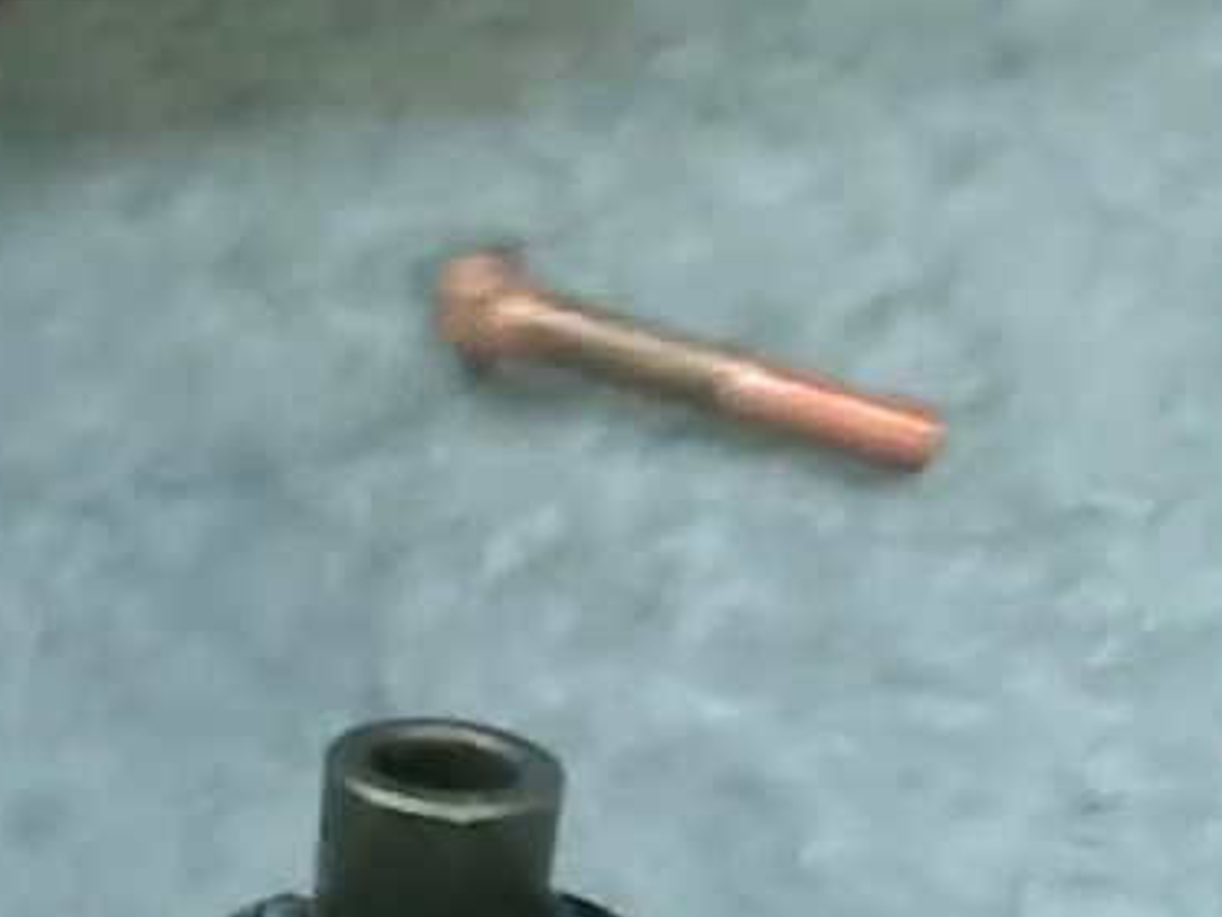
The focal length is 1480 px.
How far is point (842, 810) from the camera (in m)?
0.214
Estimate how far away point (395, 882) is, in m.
0.106
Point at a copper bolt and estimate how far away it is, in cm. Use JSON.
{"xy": [494, 313], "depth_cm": 21.4}
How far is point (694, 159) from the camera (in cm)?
22.1
